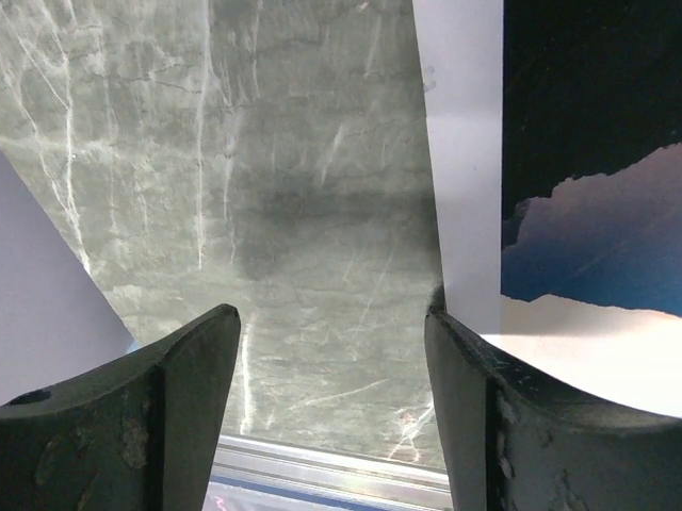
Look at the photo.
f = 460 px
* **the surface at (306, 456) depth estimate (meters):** 0.251
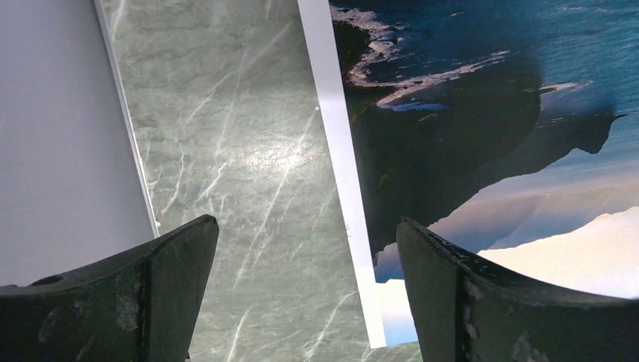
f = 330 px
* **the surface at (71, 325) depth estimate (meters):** 0.062
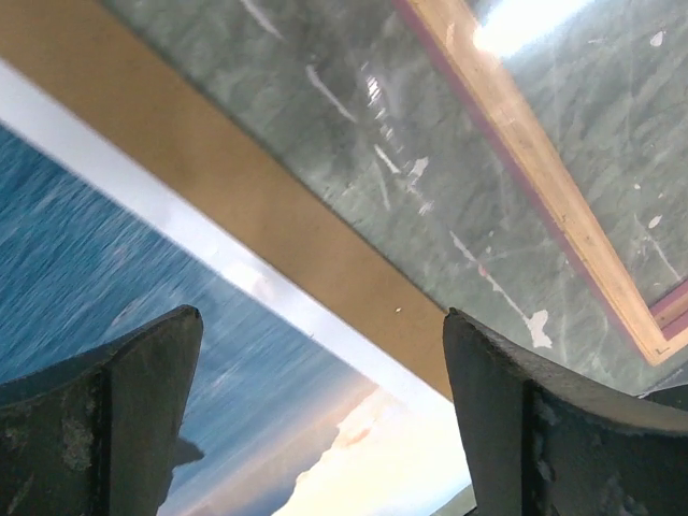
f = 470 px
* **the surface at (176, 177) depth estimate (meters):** 0.173
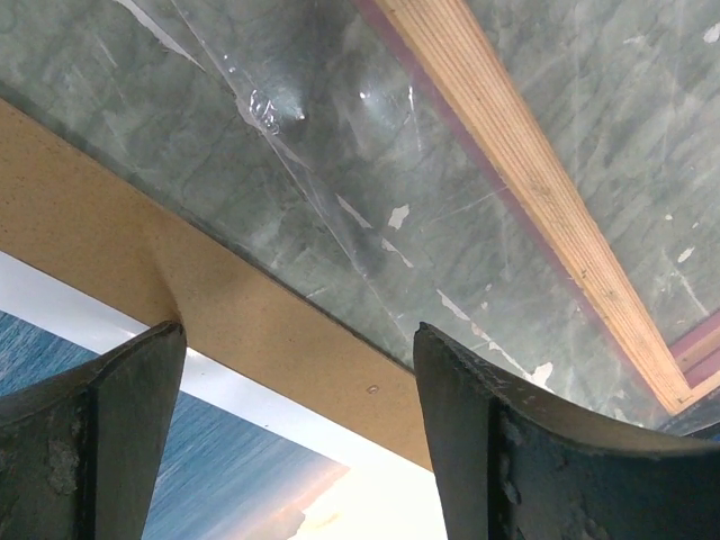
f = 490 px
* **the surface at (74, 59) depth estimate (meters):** 0.103
